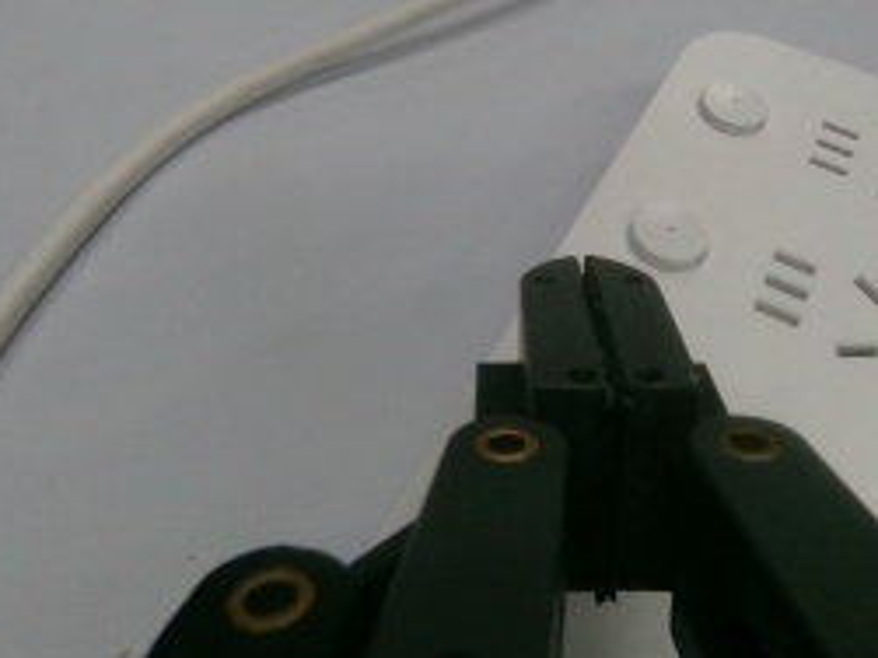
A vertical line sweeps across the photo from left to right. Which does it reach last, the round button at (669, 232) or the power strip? The power strip
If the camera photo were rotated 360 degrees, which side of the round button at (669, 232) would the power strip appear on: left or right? Right
